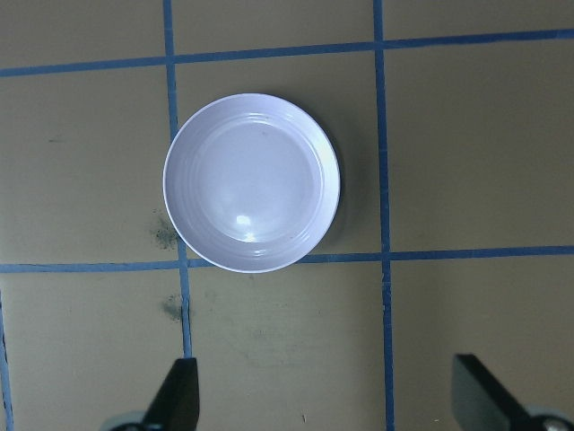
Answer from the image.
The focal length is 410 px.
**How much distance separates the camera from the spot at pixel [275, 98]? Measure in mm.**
451 mm

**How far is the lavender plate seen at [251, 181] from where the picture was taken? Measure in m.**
0.482 m

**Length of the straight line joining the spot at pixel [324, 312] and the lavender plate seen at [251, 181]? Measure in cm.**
17.6 cm

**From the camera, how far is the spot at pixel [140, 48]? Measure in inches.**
19.1 in

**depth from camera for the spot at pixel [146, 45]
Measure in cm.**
48.4 cm

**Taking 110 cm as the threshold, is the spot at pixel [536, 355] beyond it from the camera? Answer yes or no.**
no

